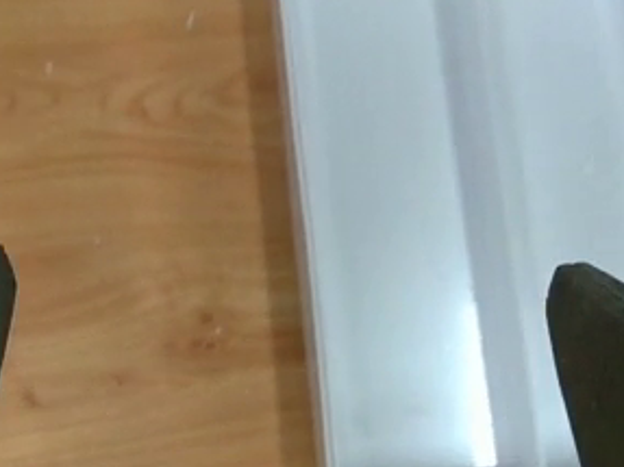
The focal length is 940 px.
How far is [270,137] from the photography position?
1.335 ft

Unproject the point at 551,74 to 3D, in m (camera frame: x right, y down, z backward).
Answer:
(0.107, -0.072, -0.420)

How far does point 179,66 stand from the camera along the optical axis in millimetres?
405

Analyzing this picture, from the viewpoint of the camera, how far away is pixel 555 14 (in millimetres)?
423

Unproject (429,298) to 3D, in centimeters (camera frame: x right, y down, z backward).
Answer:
(4.9, 2.7, -40.5)

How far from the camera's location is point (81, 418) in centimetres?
38.8

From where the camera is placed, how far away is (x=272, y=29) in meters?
0.411

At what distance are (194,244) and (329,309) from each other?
6.3 centimetres

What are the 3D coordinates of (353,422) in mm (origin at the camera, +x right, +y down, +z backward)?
(16, 78, -398)

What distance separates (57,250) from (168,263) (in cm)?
4.7

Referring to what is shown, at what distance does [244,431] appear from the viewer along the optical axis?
0.394 metres

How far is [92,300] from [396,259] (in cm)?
12.9

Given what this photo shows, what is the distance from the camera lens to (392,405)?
399mm

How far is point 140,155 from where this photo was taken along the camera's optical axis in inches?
15.74

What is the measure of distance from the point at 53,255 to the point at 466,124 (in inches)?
7.35

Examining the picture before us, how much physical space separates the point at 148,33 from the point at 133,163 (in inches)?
2.30

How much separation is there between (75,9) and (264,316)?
0.157 meters

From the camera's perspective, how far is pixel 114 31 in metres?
0.403
